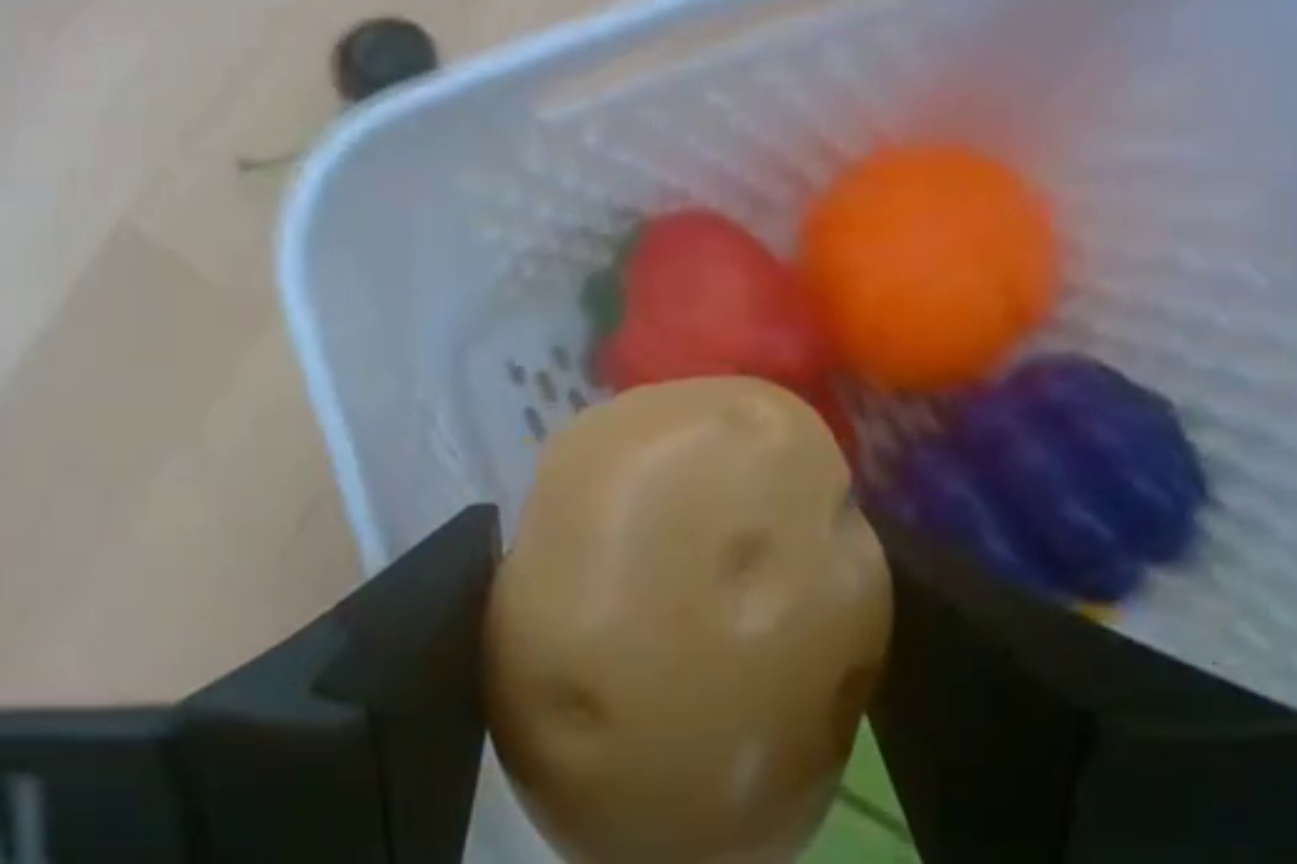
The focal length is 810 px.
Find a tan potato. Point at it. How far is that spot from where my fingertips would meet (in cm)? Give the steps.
Where the fingertips would meet: pixel (650, 547), depth ≈ 10.9 cm
Tan potato: pixel (688, 621), depth ≈ 7.8 cm
Forward = object depth - fingertip depth = 7.8 - 10.9 = -3.1 cm
Right of the fingertips ≈ 0.1 cm
Down from the fingertips ≈ 0.2 cm
Straight-line distance = √(forward² + right² + down²) = √((-3.1)² + 0.1² + 0.2²) = 3.1 cm
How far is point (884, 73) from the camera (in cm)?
14.6
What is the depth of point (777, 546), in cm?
8.0
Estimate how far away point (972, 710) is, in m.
0.07
